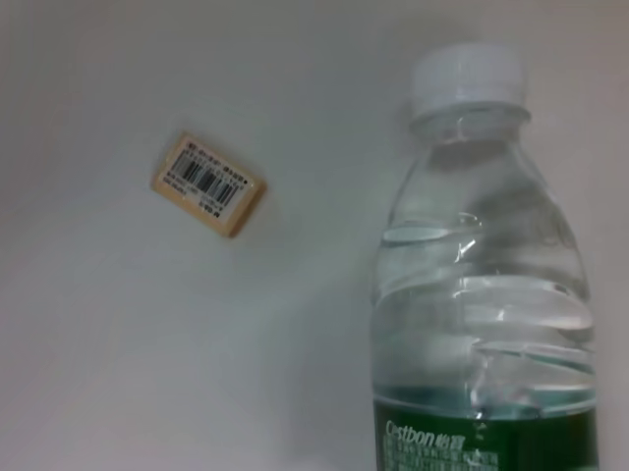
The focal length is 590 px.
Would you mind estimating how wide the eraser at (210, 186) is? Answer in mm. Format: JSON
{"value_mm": 22}

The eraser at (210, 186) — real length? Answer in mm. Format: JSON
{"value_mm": 33}

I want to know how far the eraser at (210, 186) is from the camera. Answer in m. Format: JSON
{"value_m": 0.195}

